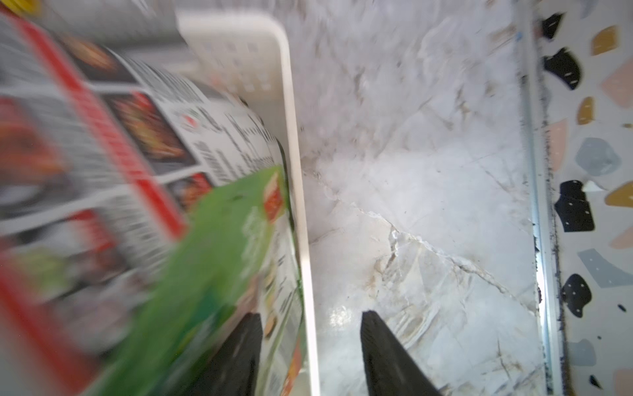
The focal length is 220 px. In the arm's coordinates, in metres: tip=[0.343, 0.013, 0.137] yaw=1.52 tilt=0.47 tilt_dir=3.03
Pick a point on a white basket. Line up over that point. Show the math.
White basket: pixel (238, 44)
Going straight down, the gripper lands at: (308, 252)
Error right in the picture ≈ -0.048 m
Error up in the picture ≈ 0.143 m
Picture right, in the arm's axes = (cos(yaw), sin(yaw)) = (cos(1.52), sin(1.52)) = (0.051, 0.999)
Picture up, in the arm's axes = (-sin(yaw), cos(yaw)) = (-0.999, 0.051)
Move = error right × picture right + error up × picture up = -0.048 × (0.051, 0.999) + 0.143 × (-0.999, 0.051) = (-0.145, -0.041) m
Goal = tip + move = (0.343, 0.013) + (-0.145, -0.041) = (0.198, -0.028) m
Length of the move = √((-0.145)² + (-0.041)²) = 0.151 m
Lined up to begin with (within 0.02 m)? 0.151 ≥ 0.02, so no
